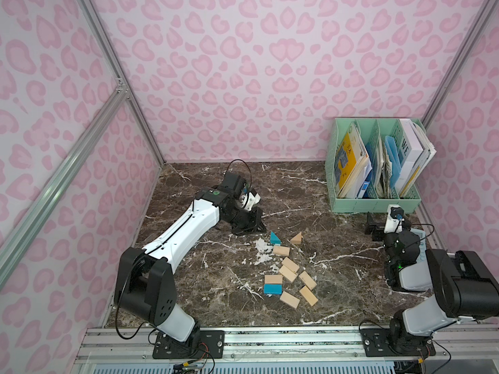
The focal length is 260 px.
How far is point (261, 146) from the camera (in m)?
1.214
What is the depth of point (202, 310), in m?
0.817
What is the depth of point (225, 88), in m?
0.994
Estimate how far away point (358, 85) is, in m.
0.990
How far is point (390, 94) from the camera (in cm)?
101.2
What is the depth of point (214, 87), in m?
0.990
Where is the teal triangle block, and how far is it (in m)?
(275, 239), 0.949 m
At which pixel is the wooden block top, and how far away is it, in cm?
(277, 250), 93.4 cm
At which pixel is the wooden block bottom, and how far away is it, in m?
(289, 299), 0.827 m
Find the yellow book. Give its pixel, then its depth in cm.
(351, 154), 98.6 cm
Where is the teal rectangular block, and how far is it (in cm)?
(268, 289), 84.5 cm
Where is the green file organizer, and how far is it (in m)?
(377, 165), 0.933 m
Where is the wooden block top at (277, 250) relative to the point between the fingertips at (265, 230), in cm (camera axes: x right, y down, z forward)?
4.2, 9.3, 11.3
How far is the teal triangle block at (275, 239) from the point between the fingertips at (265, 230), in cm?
14.4
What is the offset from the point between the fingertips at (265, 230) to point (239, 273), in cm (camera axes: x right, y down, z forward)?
-9.2, 16.1, 6.7
